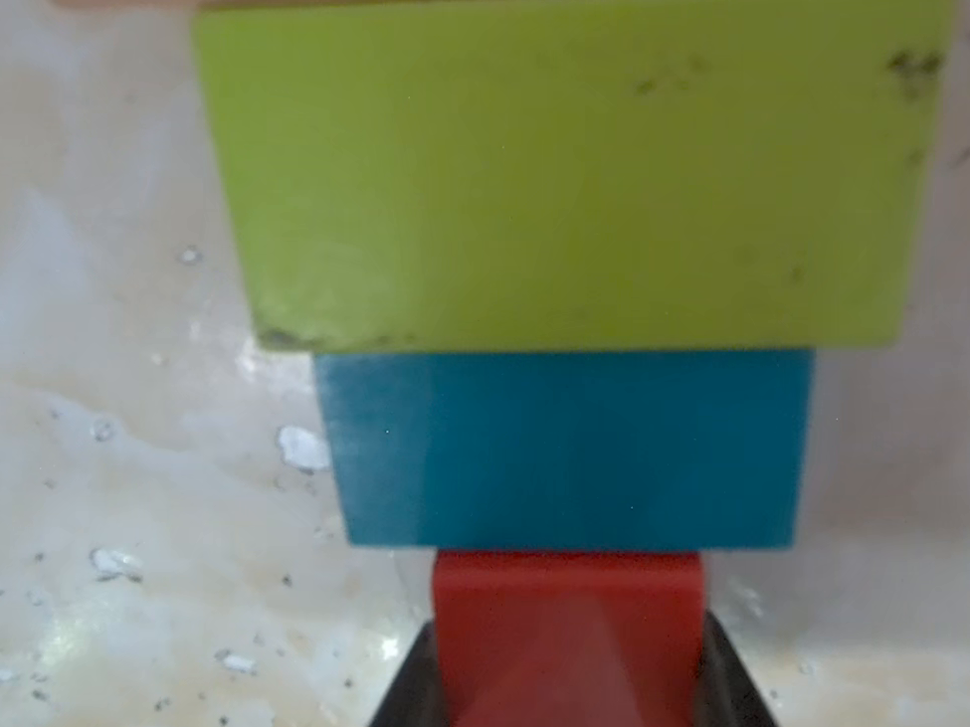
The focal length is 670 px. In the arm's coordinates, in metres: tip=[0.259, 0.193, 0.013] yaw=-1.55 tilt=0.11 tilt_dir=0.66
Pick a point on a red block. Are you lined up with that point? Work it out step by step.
Red block: pixel (568, 634)
Where the gripper would land: (568, 658)
Error right in the image ≈ 0.001 m
Error up in the image ≈ 0.020 m
Image right, in the arm's axes = (cos(yaw), sin(yaw)) = (cos(-1.55), sin(-1.55)) = (0.021, -1.000)
Image up, in the arm's axes = (-sin(yaw), cos(yaw)) = (1.000, 0.021)
Move = error right × image right + error up × image up = 0.001 × (0.021, -1.000) + 0.020 × (1.000, 0.021) = (0.020, -0.001) m
New position = tip + move = (0.259, 0.193) + (0.020, -0.001) = (0.279, 0.192) m
Distance to move = √(0.020² + (-0.001)²) = 0.02002 m
Lined up (within 0.02 m)? 0.02002 ≥ 0.02, so no
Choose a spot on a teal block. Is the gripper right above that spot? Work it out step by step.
Teal block: pixel (488, 452)
Where the gripper would land: (568, 658)
Error right in the image ≈ -0.007 m
Error up in the image ≈ 0.042 m
Image right, in the arm's axes = (cos(yaw), sin(yaw)) = (cos(-1.55), sin(-1.55)) = (0.021, -1.000)
Image up, in the arm's axes = (-sin(yaw), cos(yaw)) = (1.000, 0.021)
Move = error right × image right + error up × image up = -0.007 × (0.021, -1.000) + 0.042 × (1.000, 0.021) = (0.042, 0.008) m
New position = tip + move = (0.259, 0.193) + (0.042, 0.008) = (0.301, 0.201) m
Distance to move = √(0.042² + 0.008²) = 0.043 m
Lined up (within 0.02 m)? 0.043 ≥ 0.02, so no
